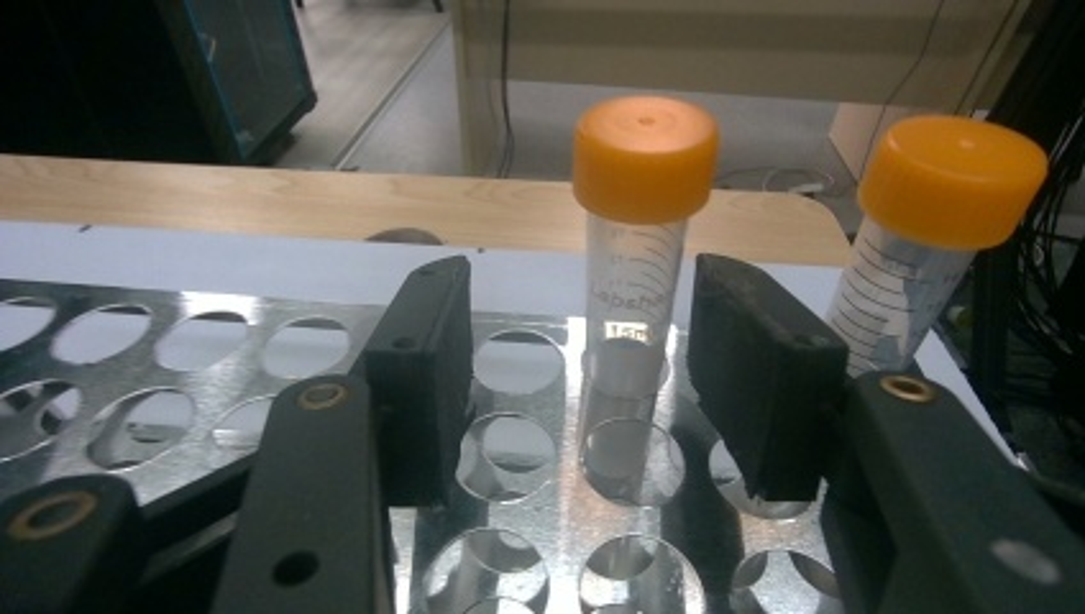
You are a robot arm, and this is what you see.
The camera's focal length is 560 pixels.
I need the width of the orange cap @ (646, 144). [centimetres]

approximately 2.0 centimetres

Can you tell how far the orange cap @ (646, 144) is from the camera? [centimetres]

approximately 7.7 centimetres

